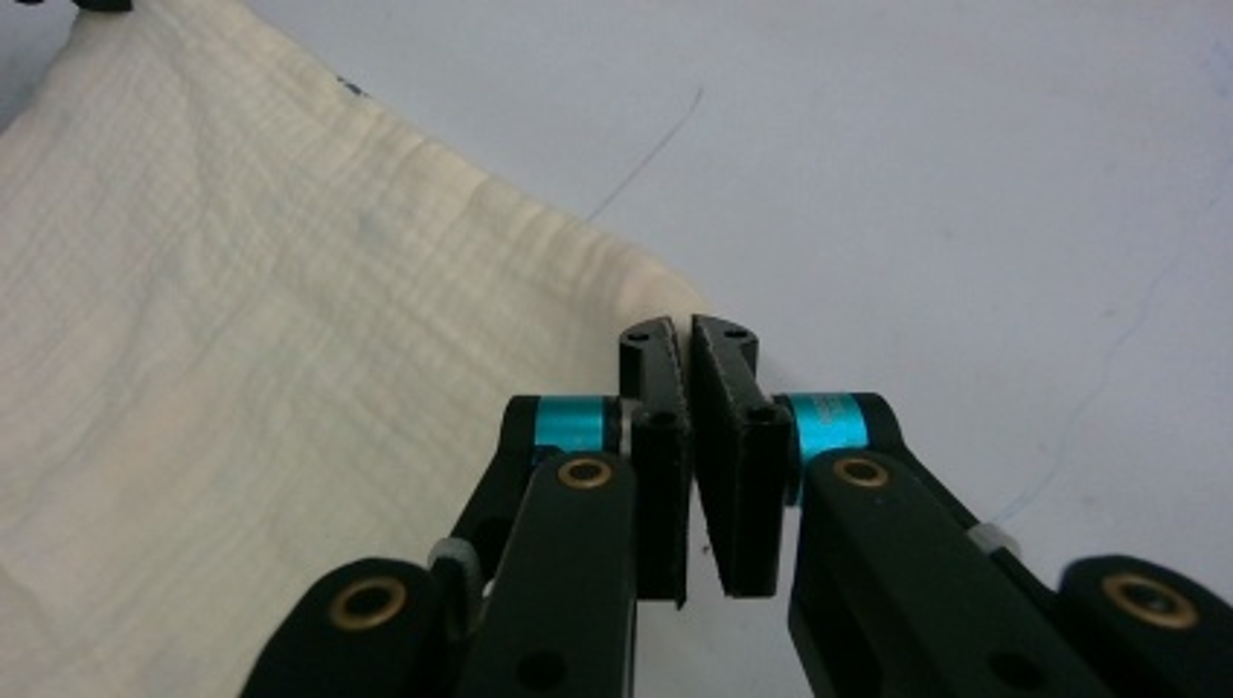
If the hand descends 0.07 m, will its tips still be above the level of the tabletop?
no

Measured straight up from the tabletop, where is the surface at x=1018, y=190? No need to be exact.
0.00 m

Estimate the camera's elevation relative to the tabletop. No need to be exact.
0.14 m

